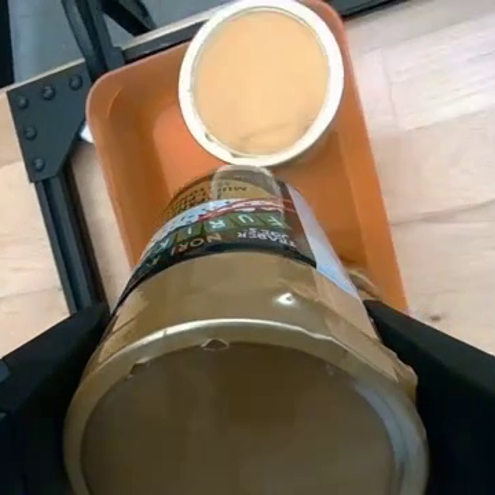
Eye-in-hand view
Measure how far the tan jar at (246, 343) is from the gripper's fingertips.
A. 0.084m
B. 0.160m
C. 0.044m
C
